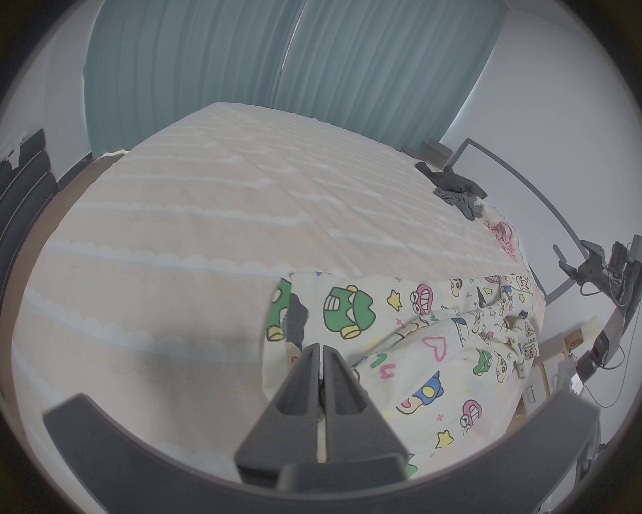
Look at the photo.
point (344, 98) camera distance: 103 cm
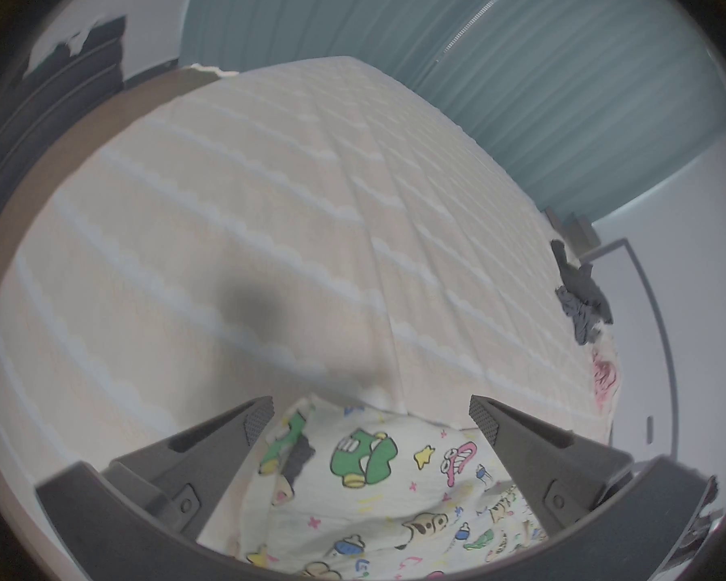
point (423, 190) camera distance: 33 cm
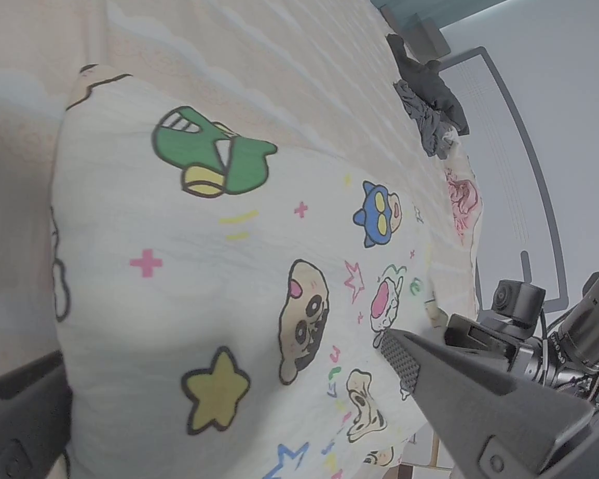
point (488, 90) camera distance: 123 cm
